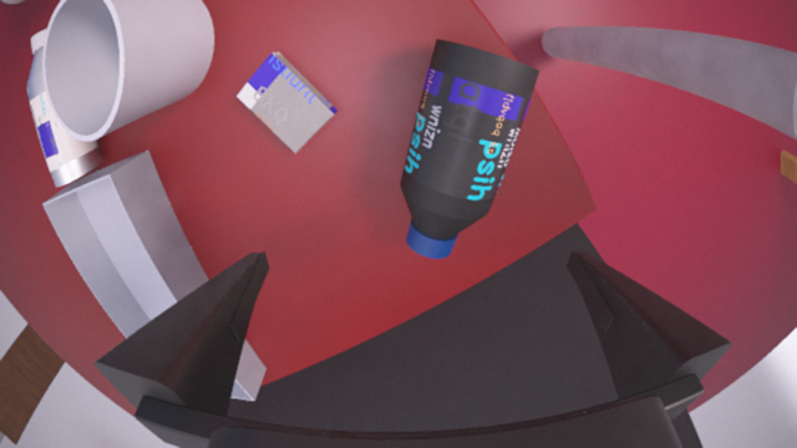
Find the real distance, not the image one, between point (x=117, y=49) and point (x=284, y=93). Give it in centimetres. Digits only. 14
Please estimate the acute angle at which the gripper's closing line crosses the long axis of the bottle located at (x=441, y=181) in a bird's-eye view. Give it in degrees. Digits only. 78
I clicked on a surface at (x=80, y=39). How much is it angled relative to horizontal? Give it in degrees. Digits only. 89
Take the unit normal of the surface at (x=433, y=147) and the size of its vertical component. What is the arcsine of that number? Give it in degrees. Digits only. 52
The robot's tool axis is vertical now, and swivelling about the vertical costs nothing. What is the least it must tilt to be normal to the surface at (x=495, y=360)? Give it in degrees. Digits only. 90
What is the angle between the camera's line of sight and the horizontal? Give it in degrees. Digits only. 58
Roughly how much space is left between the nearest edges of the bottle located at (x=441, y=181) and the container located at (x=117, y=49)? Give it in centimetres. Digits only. 14
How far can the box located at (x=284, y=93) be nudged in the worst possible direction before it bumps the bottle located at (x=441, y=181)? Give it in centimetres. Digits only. 5
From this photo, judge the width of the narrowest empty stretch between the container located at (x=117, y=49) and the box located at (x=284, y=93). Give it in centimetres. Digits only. 3
